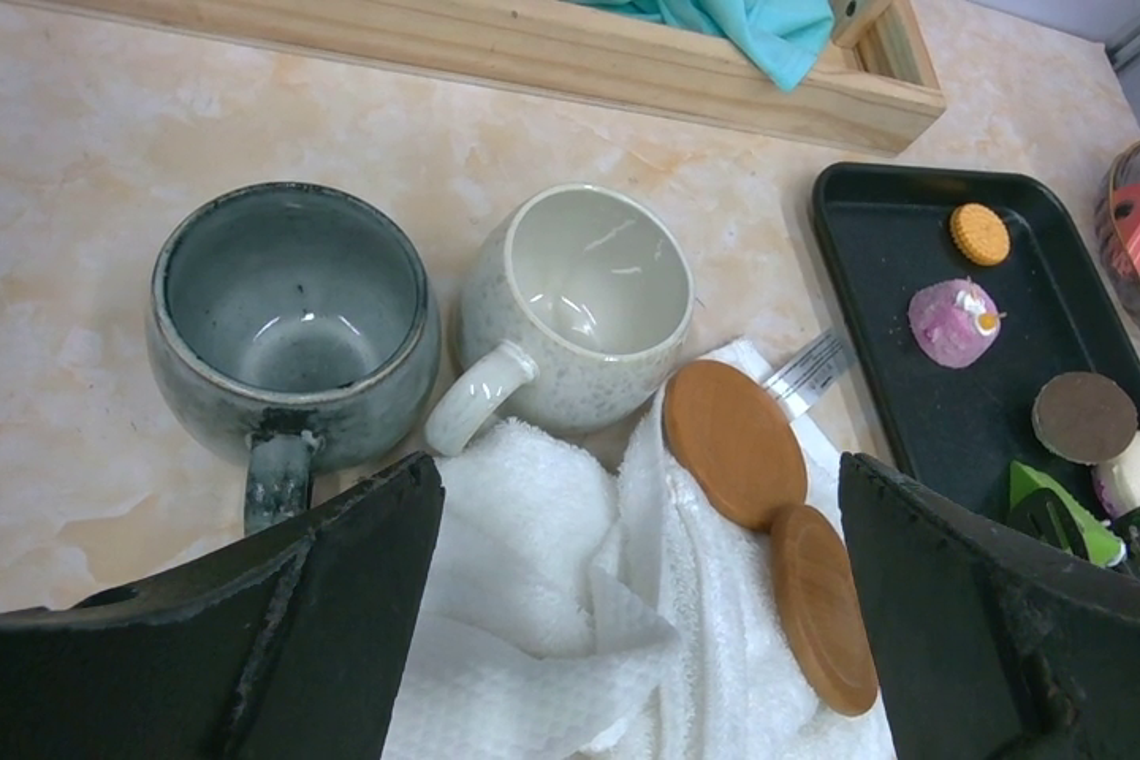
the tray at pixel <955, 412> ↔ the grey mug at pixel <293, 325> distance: 14.7 inches
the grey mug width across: 3.6 inches
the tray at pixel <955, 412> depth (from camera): 16.7 inches
